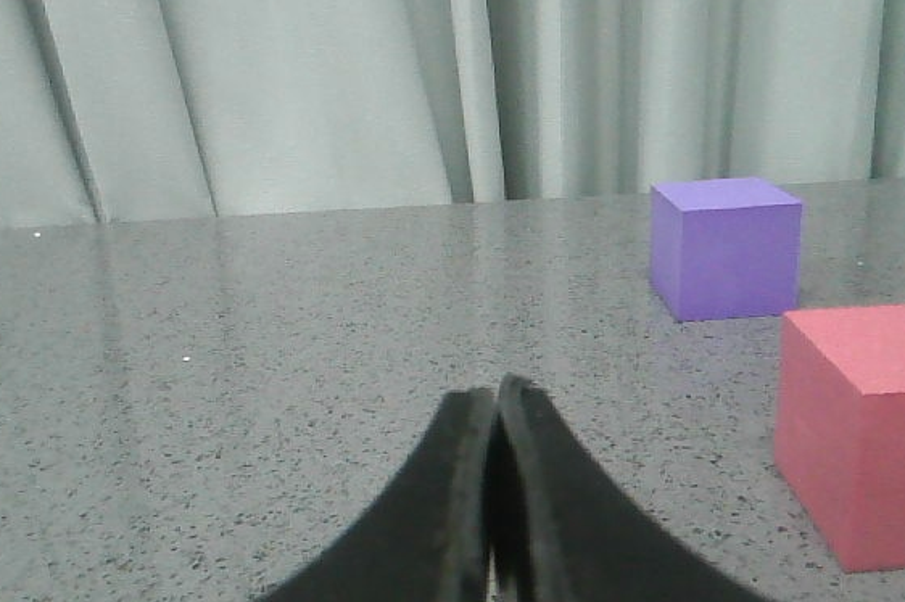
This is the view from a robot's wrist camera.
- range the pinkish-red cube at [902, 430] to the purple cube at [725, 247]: 18.5 cm.
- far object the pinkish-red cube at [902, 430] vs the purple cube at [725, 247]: The purple cube.
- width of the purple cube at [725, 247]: 8.1 cm.
